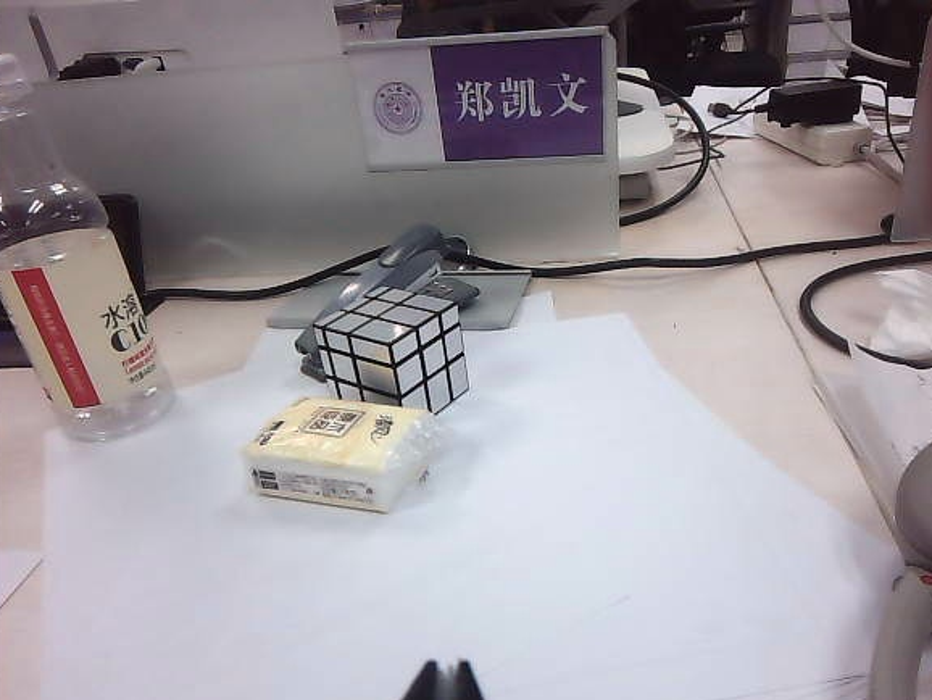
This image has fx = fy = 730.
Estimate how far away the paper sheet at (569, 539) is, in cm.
32.7
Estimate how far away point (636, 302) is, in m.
0.524
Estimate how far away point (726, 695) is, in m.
0.253
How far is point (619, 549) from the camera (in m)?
0.315
